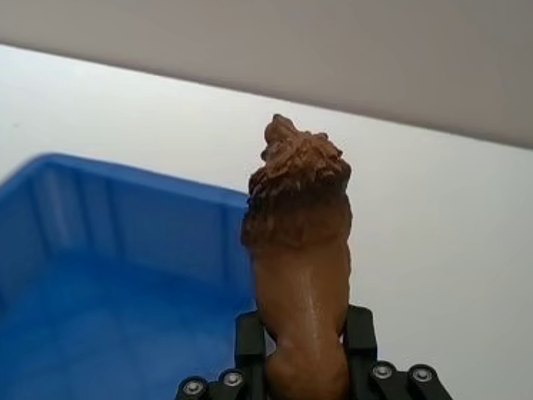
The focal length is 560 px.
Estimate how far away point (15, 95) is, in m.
0.530
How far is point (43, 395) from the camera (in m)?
0.290
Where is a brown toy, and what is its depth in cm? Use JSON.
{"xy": [297, 216], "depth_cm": 16.4}
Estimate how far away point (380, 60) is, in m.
0.515
